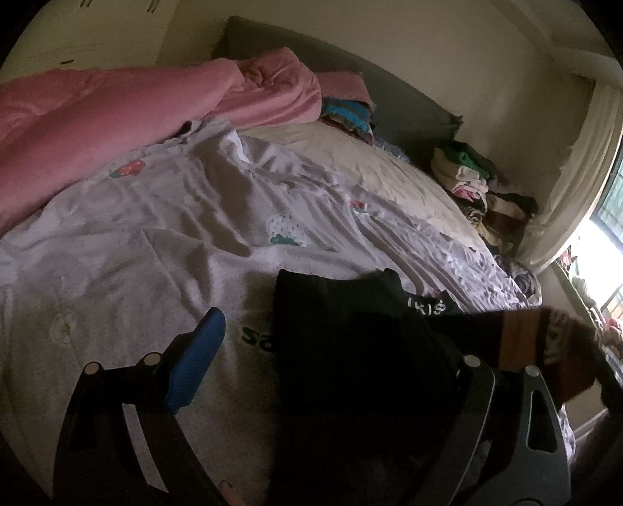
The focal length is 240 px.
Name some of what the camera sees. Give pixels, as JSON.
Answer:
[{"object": "pink blanket", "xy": [117, 117]}]

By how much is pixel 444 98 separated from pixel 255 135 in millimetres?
1983

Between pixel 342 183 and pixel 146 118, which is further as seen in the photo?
pixel 342 183

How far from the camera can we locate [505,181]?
1.423 m

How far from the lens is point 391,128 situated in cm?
165.7

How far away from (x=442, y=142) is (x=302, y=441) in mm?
2191

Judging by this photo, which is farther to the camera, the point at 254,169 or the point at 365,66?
the point at 365,66

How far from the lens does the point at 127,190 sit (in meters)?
0.250

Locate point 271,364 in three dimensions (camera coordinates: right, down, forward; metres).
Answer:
(-0.033, 0.098, 0.183)

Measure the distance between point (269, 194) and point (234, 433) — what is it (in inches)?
11.86

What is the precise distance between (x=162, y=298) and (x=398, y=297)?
272 mm

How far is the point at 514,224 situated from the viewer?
1456 millimetres

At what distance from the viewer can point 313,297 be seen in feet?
0.728

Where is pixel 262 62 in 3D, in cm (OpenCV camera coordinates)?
(-24.8, -94.6, 93.6)

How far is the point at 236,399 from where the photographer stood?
14.8 centimetres

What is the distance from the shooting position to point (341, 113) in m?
1.320

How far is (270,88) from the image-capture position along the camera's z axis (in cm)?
81.5

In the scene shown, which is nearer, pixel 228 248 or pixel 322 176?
pixel 228 248
